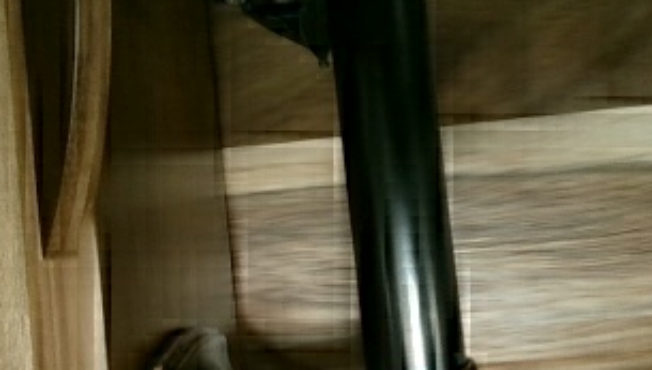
* **est. distance point column 638, row 287 to point column 473, row 56 (mm):** 88
* **point column 603, row 208 distance from viewpoint (mm):** 201
* **depth of point column 242, row 26 (mm):** 210
* **point column 473, row 56 depth estimate (mm):** 206
* **point column 571, row 37 distance from point column 603, row 208 (mm):** 55
* **point column 625, row 353 depth (from camera) (mm):** 200
* **point column 571, row 37 camera range (mm):** 205
* **distance from camera to point column 334, row 110 (mm):** 205
